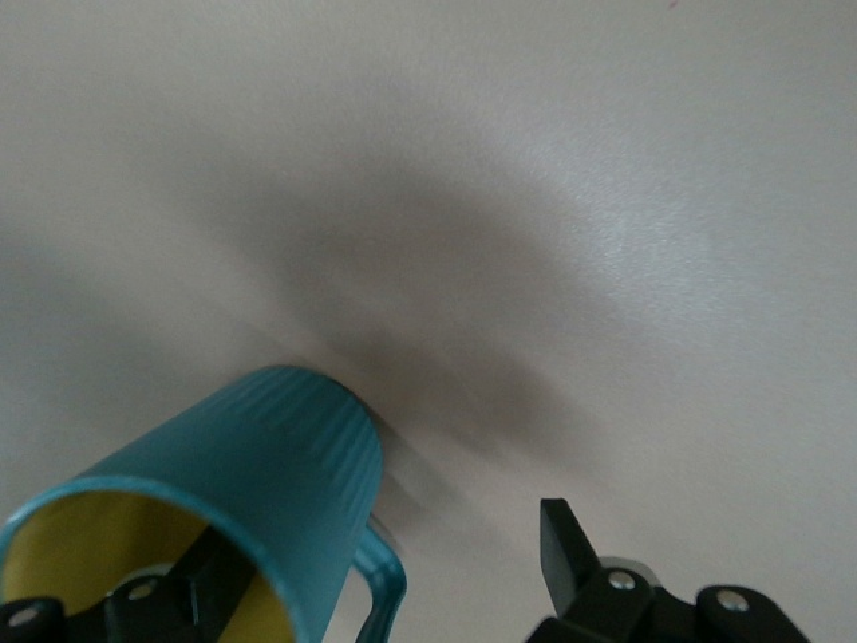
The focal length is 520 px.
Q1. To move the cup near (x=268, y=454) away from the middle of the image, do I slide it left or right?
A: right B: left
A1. B

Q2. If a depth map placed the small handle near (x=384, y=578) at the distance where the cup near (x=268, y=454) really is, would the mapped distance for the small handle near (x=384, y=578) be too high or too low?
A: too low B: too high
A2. A

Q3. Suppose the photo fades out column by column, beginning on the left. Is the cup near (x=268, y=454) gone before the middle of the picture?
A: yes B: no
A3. A

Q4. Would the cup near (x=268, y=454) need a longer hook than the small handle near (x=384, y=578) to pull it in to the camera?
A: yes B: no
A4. B

